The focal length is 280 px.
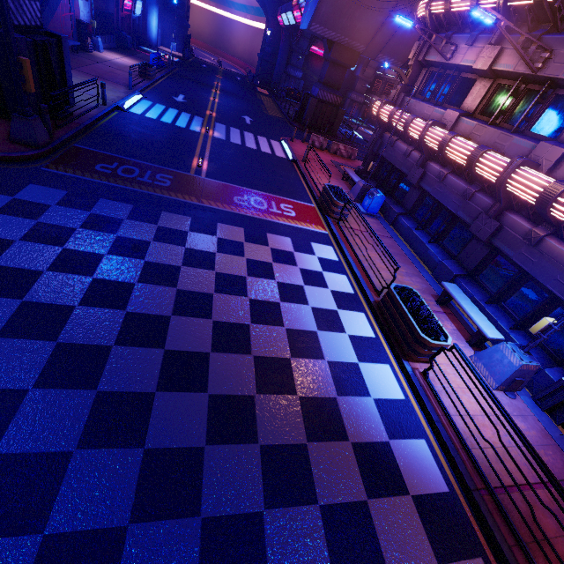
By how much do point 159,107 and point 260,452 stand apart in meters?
21.8

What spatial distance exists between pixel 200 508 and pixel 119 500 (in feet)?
3.57

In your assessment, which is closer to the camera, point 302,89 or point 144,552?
point 144,552

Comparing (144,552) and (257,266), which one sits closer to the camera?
(144,552)

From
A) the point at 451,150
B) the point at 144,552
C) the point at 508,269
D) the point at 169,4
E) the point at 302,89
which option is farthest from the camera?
the point at 302,89

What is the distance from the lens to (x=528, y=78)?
9758 mm

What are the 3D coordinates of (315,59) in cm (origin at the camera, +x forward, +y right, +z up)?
(5094, 613, 4019)

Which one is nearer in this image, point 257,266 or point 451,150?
point 257,266

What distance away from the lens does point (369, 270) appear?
413 inches

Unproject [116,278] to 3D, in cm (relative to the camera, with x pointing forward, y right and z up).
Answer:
(669, -392, 9)

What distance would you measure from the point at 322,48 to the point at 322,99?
29.6 metres

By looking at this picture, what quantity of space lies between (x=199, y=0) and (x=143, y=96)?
72625mm

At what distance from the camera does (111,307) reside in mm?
6039

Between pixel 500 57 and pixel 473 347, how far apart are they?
1079 cm

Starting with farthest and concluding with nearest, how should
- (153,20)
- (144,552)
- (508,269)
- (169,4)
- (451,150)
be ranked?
(169,4) → (153,20) → (451,150) → (508,269) → (144,552)

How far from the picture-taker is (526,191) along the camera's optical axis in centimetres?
826

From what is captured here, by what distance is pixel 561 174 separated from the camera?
8.19 metres

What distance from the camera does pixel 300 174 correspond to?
17.6 meters

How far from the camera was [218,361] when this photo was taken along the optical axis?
5855 mm

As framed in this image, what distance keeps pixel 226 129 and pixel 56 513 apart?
69.8ft

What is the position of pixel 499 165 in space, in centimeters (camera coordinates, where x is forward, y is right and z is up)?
(912, 703, 378)

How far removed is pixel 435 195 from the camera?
12516mm

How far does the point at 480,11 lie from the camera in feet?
26.1
